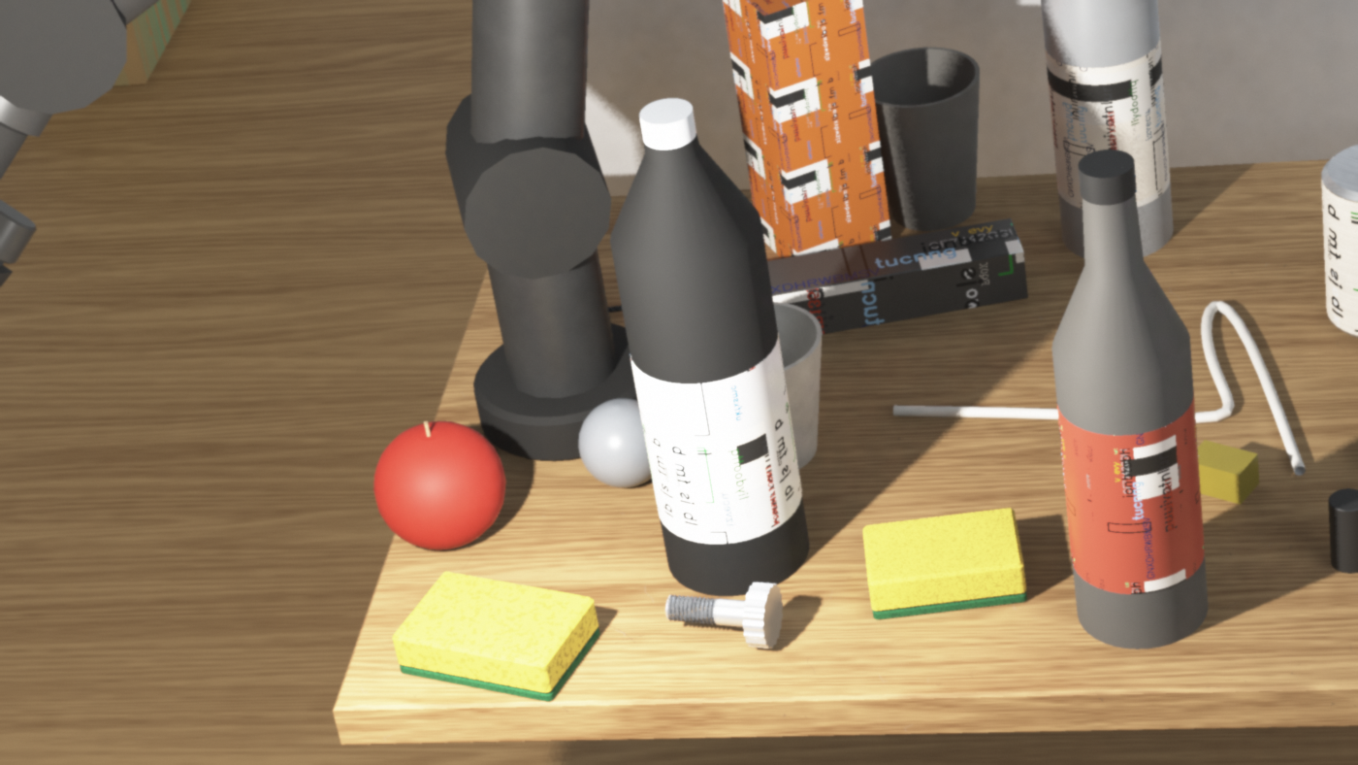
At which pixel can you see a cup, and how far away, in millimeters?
(928,135), 2261 millimeters

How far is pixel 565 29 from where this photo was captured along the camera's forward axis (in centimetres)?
200.6

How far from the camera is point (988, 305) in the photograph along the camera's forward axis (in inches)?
87.56

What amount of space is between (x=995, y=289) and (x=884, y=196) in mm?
117

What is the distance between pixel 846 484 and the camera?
207.5cm

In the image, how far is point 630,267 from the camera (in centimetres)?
188.4

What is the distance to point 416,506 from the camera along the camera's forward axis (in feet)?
6.673

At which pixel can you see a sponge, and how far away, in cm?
[944,564], 194.5 cm

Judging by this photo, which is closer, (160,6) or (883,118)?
(883,118)

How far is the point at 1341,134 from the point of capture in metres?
2.486

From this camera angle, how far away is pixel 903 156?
2277 millimetres

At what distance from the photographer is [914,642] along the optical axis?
1.934 m

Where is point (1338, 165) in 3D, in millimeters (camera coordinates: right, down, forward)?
(418, -138, 2098)

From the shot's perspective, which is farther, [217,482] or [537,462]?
[217,482]

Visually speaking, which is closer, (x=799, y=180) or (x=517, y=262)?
(x=517, y=262)

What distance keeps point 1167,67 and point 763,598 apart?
72.6cm

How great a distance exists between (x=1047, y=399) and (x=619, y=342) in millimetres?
285

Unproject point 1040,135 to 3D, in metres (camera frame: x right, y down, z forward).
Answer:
(0.276, -0.188, 2.522)

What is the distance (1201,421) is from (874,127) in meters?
0.330
